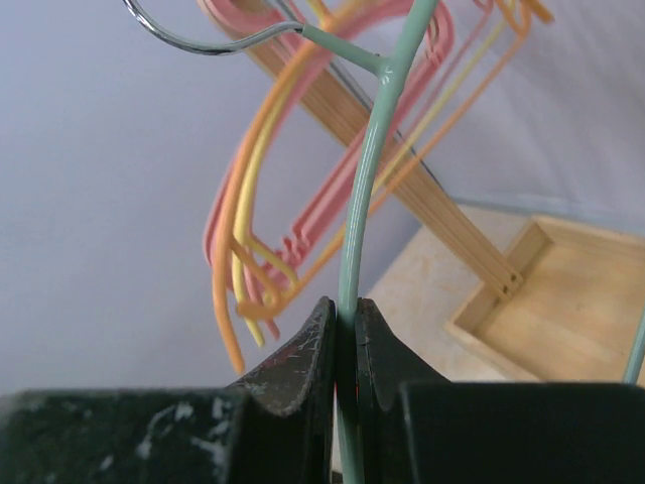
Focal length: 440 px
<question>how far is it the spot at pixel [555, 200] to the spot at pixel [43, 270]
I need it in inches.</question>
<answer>34.4 in.</answer>
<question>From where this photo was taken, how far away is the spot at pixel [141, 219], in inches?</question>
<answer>31.6 in.</answer>
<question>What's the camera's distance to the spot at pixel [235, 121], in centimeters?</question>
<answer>82.9 cm.</answer>
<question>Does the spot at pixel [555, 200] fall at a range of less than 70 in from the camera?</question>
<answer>Yes.</answer>
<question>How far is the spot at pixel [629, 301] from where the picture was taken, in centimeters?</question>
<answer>51.4 cm.</answer>
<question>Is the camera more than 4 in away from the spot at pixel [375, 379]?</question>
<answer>No.</answer>
